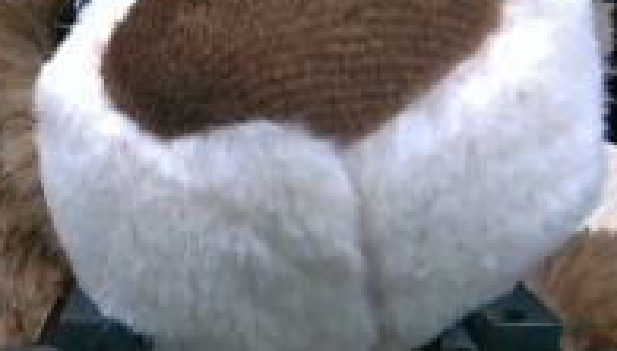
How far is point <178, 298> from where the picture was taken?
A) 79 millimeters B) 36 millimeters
A)
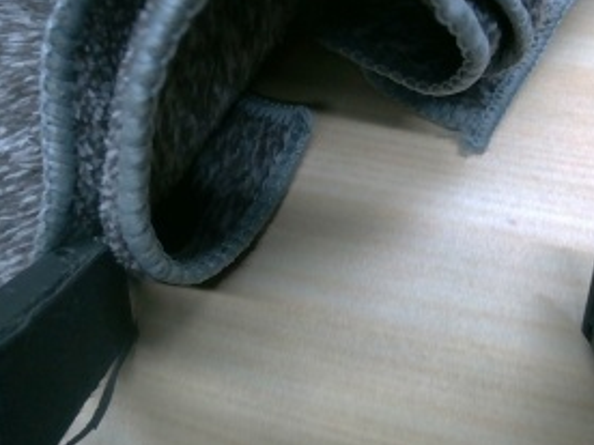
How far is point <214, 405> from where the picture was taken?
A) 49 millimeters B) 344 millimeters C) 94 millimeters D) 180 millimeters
C)
